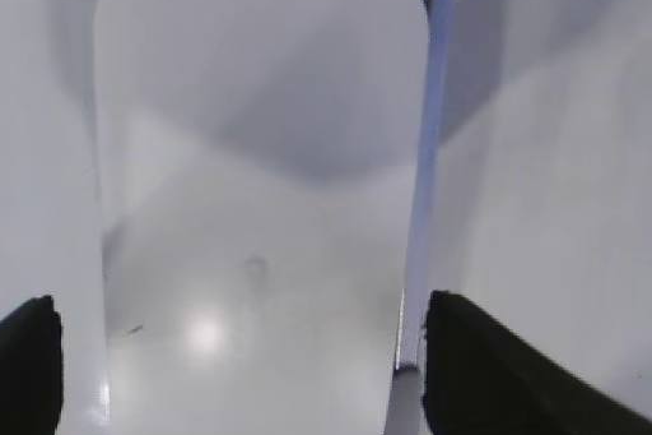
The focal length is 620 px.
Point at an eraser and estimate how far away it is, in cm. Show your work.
Position in the image: (257, 228)
Edge pixels: (105, 231), (406, 236)
Span in pixels = sqrt((406 - 105)^2 + (236 - 231)^2) = 301 px
Actual span ≈ 5.8 cm
Depth = focal length * actual span / span in pixels = 620 * 5.8 / 301 = 11.9 cm
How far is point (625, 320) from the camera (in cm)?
17.7
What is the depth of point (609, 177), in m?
0.162
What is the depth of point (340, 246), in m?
0.121
